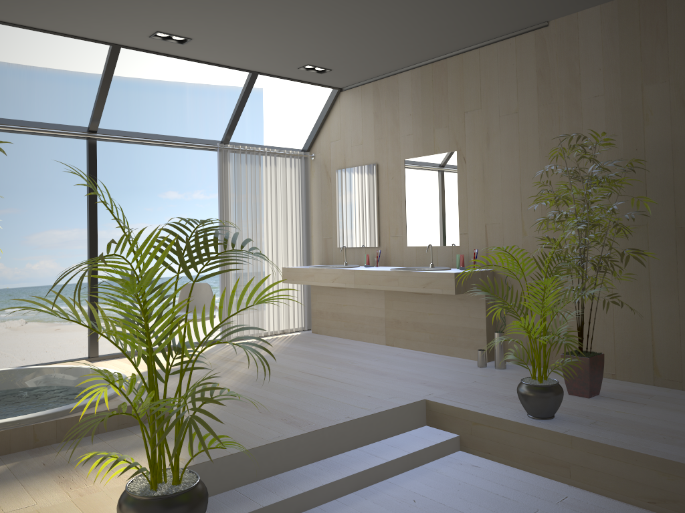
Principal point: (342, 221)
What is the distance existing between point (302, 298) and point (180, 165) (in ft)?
34.2

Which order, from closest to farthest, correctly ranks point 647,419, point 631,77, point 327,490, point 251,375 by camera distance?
1. point 327,490
2. point 647,419
3. point 631,77
4. point 251,375

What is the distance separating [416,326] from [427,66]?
8.13 feet

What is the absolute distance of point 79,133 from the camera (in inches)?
208

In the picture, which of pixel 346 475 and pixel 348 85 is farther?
pixel 348 85

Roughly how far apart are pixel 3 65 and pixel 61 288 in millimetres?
15121

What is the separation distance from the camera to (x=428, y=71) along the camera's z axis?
5651 millimetres

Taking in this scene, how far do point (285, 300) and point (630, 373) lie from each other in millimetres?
3677

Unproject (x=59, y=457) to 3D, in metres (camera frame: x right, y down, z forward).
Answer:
(-1.41, 1.18, 2.95)

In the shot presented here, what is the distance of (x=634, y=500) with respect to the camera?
286 centimetres

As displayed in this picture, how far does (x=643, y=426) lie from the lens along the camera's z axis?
127 inches

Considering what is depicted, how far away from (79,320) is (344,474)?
1.76 metres

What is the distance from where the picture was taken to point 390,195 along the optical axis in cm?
603

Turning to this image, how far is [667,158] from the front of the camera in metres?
4.02

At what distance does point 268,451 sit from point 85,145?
13892 mm

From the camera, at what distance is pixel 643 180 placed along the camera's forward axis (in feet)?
13.6

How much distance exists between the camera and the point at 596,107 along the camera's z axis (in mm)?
4402

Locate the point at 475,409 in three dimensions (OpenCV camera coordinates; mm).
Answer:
(813, 1153, 3624)

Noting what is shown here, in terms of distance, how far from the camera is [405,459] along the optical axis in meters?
3.35

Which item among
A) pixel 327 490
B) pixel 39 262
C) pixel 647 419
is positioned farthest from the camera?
pixel 39 262

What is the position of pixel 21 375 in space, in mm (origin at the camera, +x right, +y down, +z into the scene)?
(-2377, 1146, 4379)

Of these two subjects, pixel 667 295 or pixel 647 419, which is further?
pixel 667 295

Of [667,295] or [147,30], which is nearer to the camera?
[667,295]
